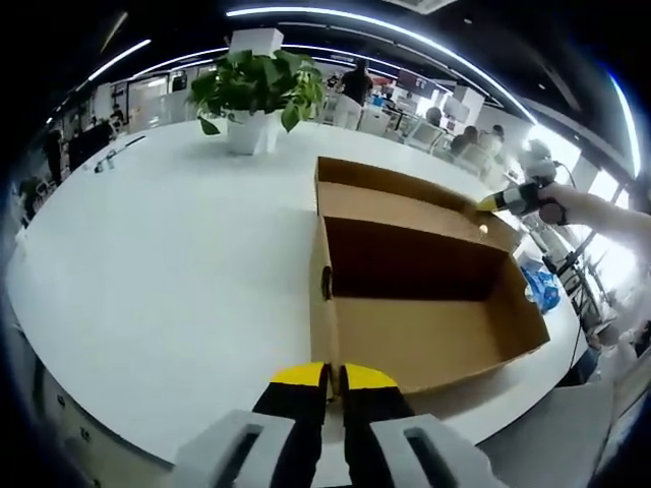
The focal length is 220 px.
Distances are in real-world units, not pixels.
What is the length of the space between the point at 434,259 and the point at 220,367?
0.261 meters

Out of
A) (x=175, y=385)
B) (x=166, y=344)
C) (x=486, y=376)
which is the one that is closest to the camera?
(x=175, y=385)

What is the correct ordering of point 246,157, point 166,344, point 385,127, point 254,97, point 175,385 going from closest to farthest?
point 175,385, point 166,344, point 254,97, point 246,157, point 385,127

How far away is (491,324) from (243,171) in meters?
0.553

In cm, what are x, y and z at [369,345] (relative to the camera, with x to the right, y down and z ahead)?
(3.4, 8.0, 20.3)

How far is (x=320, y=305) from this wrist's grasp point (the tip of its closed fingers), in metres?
0.036

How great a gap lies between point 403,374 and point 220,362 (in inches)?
7.04

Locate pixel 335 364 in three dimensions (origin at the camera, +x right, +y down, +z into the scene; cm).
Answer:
(0.0, 5.2, 10.5)

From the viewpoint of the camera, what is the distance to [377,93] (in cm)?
438.6

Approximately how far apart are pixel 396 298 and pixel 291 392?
19.6 cm

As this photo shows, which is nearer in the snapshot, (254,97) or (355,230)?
(355,230)

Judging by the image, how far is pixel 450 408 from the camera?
0.178 m

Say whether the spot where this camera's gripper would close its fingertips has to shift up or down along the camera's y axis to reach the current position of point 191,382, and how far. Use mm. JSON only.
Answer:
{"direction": "down", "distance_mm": 60}

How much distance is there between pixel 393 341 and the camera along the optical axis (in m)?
0.211

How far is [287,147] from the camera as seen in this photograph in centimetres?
55.2

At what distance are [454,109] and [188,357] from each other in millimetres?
4071

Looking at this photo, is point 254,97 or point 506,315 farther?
point 254,97

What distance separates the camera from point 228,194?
13.46 inches

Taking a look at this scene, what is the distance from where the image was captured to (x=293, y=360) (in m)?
0.190

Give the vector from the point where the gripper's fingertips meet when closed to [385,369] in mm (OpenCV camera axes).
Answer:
(51, 51, 63)

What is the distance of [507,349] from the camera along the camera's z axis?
8.52 inches

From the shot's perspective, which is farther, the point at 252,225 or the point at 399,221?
the point at 252,225

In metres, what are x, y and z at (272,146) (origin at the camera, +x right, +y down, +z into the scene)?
(-0.175, -0.327, 0.507)

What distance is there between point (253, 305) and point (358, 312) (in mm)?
114

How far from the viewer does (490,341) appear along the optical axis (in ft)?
0.764

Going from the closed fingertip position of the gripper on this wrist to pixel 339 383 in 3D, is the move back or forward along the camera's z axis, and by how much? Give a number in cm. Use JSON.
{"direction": "back", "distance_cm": 2.6}

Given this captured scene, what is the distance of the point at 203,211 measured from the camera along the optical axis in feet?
0.976
